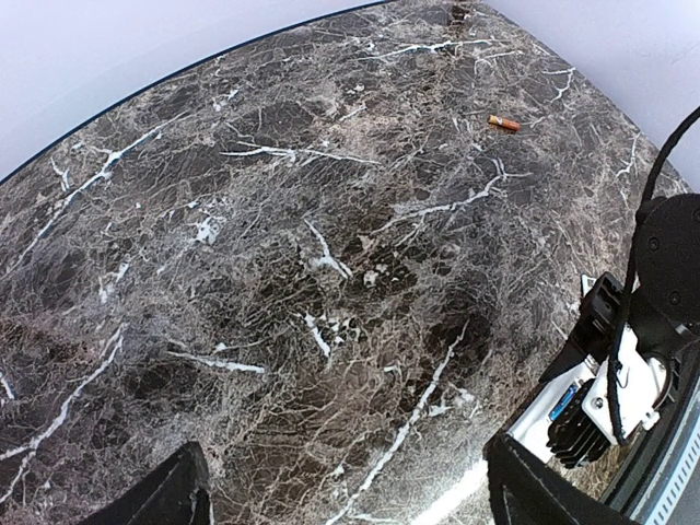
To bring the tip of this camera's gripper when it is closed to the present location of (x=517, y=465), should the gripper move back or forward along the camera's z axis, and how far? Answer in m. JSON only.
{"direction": "back", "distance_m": 0.019}

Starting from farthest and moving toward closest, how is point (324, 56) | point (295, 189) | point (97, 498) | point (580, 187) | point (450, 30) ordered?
point (450, 30), point (324, 56), point (580, 187), point (295, 189), point (97, 498)

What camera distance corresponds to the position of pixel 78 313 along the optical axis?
0.956 feet

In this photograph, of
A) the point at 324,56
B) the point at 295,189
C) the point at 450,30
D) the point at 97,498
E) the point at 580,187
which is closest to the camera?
the point at 97,498

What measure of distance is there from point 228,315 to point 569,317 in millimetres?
336

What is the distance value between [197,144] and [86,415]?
0.297 meters

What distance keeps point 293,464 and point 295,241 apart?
195 millimetres

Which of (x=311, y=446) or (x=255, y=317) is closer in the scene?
(x=311, y=446)

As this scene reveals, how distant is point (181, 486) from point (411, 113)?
17.59 inches

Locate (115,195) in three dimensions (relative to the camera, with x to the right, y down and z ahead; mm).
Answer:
(-239, -73, 345)

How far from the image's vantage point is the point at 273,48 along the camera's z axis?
0.462 m

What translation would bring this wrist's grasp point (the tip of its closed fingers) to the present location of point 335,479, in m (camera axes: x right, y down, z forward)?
(-0.007, 0.116, 0.170)

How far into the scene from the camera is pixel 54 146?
366 mm

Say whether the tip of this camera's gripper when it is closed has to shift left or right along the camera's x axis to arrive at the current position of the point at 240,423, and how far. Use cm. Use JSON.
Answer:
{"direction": "left", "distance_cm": 8.2}

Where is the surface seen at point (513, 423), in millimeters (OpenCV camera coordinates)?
(155, 143, 291)

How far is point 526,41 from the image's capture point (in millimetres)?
565

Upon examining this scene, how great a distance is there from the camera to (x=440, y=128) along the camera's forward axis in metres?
0.424

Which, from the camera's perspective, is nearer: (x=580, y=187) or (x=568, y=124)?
(x=580, y=187)

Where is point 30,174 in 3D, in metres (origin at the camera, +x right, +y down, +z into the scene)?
(-0.386, -0.111, 0.346)

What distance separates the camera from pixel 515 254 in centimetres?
36.3

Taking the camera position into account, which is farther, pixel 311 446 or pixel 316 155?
pixel 316 155

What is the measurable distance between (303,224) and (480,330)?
0.631 ft

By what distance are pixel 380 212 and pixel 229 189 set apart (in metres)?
0.152

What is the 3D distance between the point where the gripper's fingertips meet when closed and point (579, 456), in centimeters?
15.1

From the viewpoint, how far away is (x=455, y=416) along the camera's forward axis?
291 mm

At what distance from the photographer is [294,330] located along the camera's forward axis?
30.9 cm

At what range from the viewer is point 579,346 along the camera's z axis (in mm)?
221
